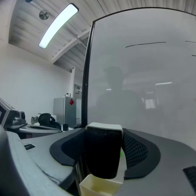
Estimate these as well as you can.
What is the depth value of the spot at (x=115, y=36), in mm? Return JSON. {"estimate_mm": 170}
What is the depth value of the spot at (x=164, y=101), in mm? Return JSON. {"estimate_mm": 89}
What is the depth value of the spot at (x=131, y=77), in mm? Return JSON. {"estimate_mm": 129}
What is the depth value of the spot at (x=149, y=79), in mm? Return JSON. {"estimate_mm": 109}
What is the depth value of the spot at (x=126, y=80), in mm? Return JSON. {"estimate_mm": 133}
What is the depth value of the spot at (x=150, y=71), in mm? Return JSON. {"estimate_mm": 109}
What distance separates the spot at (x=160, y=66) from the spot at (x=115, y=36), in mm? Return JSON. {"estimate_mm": 182}
